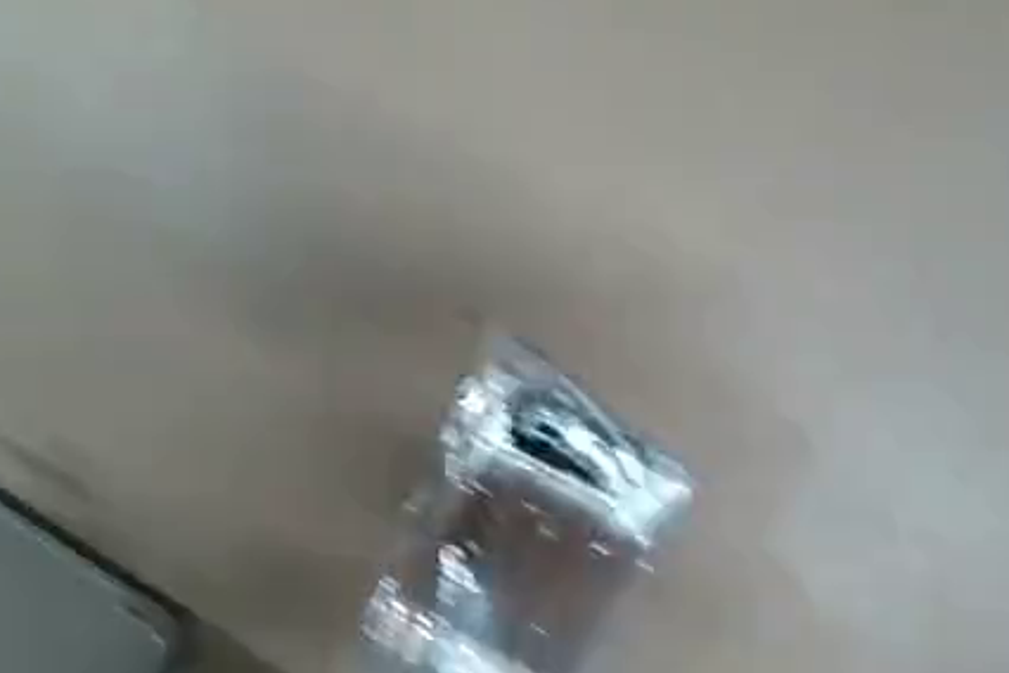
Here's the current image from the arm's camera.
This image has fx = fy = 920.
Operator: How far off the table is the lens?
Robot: Approx. 276mm.
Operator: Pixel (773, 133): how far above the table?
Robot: Approx. 0mm.
